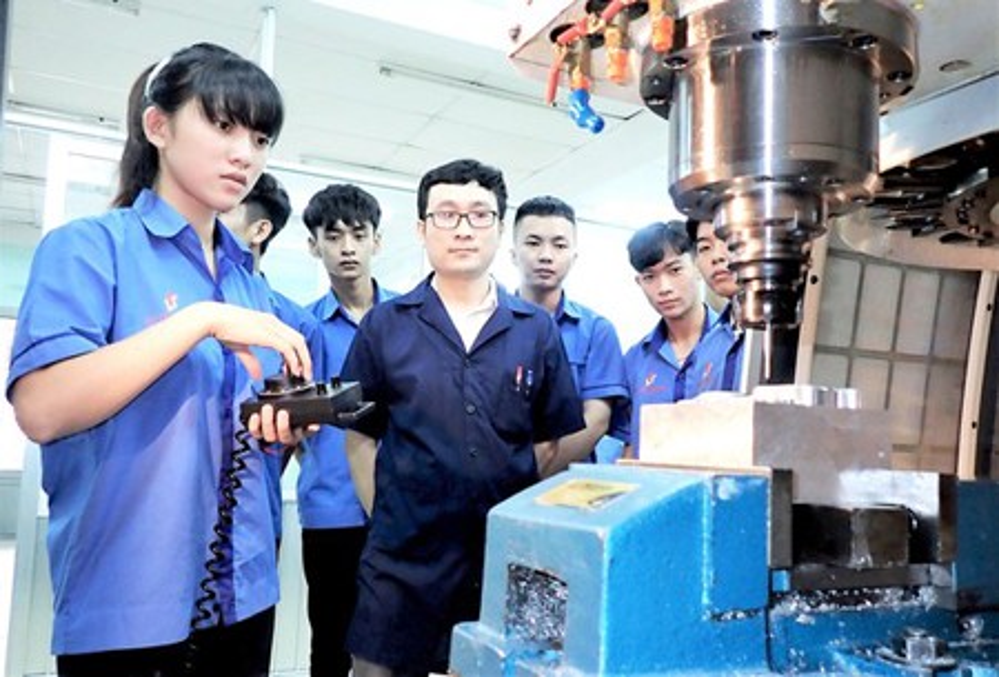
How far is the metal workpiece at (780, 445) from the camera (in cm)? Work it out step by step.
Endpoints: (639, 429), (892, 451)
True span ≈ 21.2 cm
Span in pixels = √((892 − 639)² + (451 − 429)²) = 254 px
Focal length ≈ 810 px
Distance from the camera = focal length × true span ÷ span in pixels = 810 × 21.2 ÷ 254 = 67.6 cm
